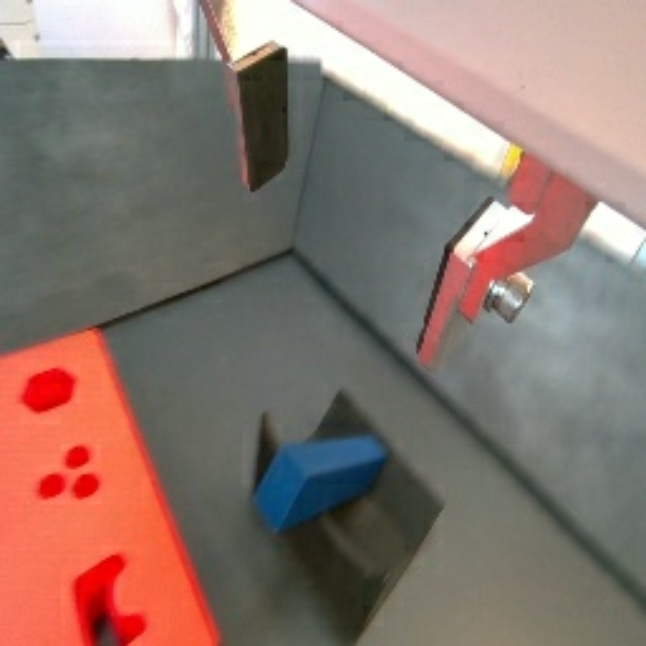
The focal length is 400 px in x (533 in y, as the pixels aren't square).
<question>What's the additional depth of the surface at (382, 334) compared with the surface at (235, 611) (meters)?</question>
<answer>0.212 m</answer>
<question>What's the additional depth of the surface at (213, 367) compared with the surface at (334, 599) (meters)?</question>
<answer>0.131 m</answer>
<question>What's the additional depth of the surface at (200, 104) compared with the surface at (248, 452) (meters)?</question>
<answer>0.131 m</answer>
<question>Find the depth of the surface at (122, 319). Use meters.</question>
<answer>0.430 m</answer>
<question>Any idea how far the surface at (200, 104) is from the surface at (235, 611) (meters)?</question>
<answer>0.428 m</answer>
